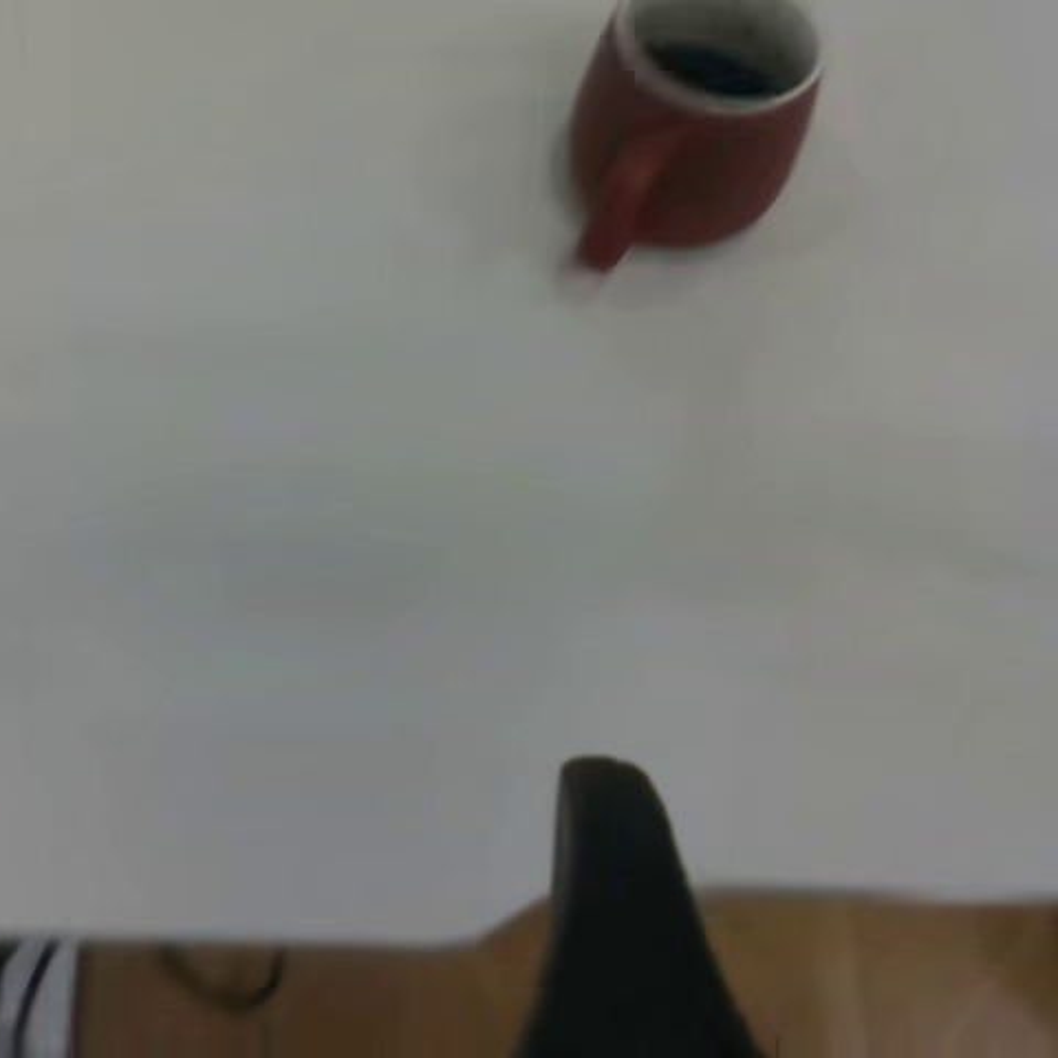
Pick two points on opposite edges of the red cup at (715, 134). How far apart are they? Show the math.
Real size: about 9.2 cm
Edge pixels: (571, 134), (803, 134)
Apparent size = 803 - 571 = 232 px
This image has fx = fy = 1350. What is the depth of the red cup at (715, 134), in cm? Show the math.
Distance = focal length * real size / apparent size = 1350 * 9.2 / 232 = 53.5 cm
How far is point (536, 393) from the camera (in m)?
0.552
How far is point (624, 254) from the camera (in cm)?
56.4
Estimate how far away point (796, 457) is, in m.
0.543
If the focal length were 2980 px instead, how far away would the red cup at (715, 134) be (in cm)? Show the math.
Distance = focal length * real size / apparent size = 2980 * 9.2 / 232 = 118.2 cm
